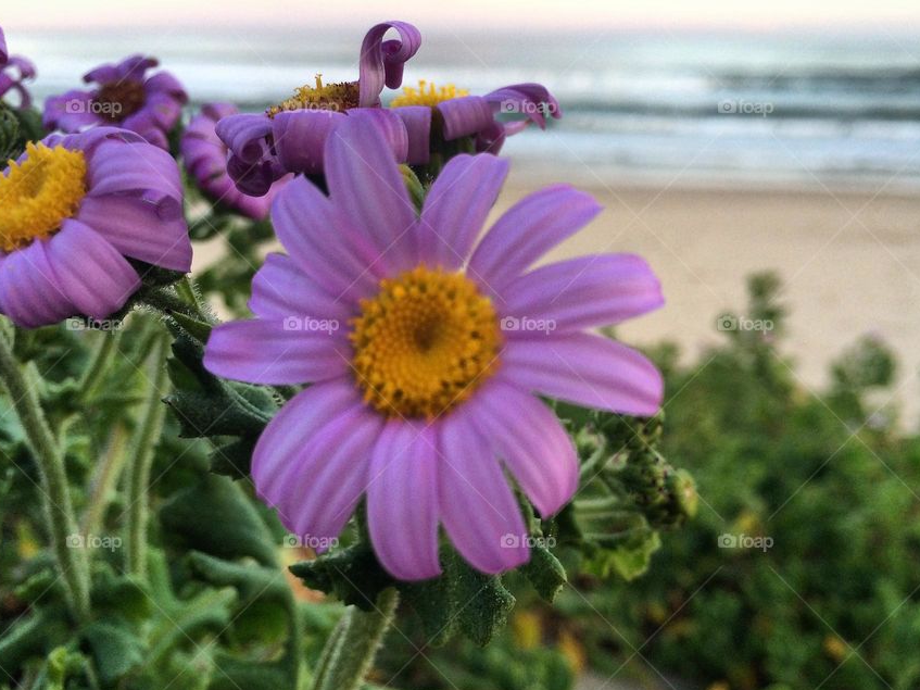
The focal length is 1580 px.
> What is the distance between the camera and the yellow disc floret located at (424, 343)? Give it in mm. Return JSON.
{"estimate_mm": 130}
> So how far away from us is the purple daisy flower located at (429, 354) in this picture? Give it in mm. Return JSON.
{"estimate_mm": 130}
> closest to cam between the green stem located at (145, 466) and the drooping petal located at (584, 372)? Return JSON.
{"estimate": "drooping petal"}
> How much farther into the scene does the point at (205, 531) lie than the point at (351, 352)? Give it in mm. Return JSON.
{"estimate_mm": 57}
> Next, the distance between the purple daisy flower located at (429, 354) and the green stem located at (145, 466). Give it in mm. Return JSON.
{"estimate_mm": 70}
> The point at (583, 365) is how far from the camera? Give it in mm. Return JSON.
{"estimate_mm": 122}
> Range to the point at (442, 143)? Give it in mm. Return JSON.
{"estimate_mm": 145}
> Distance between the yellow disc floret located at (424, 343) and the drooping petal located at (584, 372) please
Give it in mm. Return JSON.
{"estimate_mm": 16}
